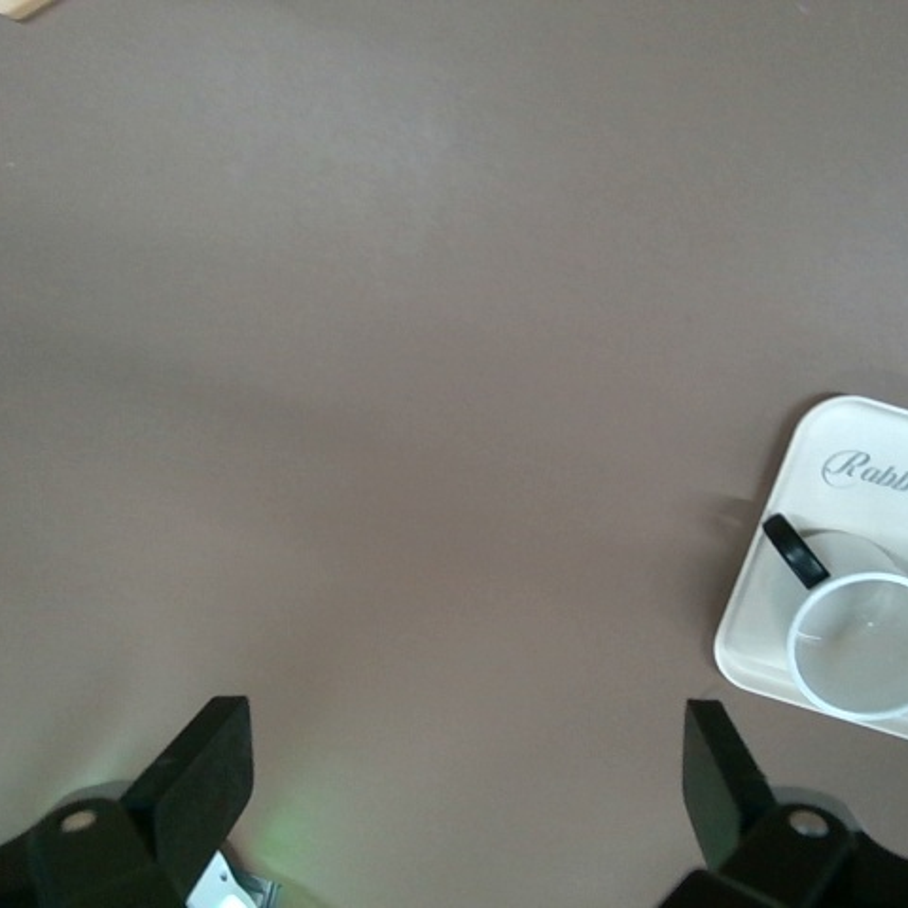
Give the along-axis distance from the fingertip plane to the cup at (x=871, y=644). 32.0 cm
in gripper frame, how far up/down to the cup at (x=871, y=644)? down: 8.9 cm
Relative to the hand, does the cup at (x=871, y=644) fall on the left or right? right
